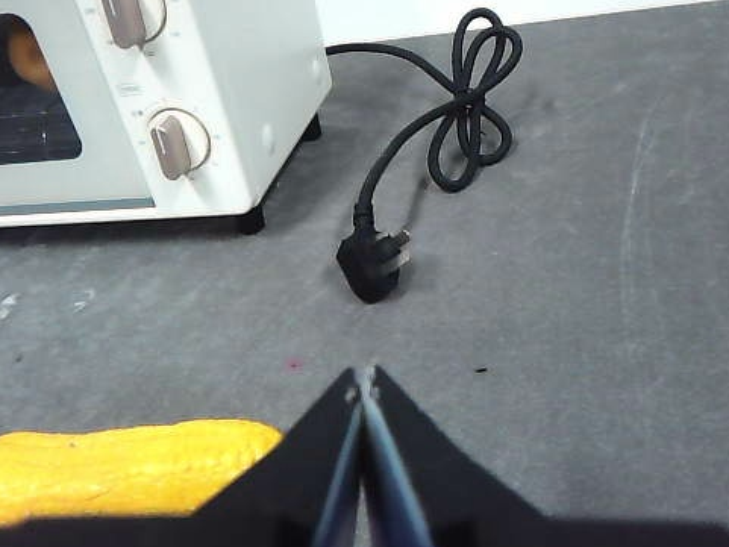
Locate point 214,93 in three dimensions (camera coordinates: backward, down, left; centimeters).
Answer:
(-36.6, -9.7, 8.1)

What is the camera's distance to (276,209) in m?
0.465

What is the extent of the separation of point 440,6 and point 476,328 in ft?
1.657

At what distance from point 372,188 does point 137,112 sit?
0.138 meters

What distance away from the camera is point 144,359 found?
1.155ft

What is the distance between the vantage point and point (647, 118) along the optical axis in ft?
1.589

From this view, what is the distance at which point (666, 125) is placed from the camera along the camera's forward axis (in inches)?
18.51

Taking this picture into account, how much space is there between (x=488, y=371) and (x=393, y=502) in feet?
0.707

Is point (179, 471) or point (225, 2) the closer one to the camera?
point (179, 471)

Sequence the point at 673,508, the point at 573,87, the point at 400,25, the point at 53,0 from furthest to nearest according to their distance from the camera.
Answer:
the point at 400,25 > the point at 573,87 > the point at 53,0 > the point at 673,508

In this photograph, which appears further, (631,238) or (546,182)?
(546,182)

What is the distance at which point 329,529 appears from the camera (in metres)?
0.090

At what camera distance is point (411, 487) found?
0.087 meters

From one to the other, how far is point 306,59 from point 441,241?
192 mm

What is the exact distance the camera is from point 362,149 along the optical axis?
52.5 cm

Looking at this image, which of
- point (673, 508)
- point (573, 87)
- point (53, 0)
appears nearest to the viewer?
point (673, 508)

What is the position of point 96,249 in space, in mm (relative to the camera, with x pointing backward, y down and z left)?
(-458, -16, 179)

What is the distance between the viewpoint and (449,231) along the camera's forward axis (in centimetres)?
40.7

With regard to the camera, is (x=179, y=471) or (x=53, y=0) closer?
(x=179, y=471)

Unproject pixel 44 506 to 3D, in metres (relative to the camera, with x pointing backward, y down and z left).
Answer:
(-0.246, 0.083, 0.113)

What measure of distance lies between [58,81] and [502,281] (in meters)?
0.269

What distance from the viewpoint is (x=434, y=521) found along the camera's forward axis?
0.078 m

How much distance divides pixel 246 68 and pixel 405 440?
341 mm
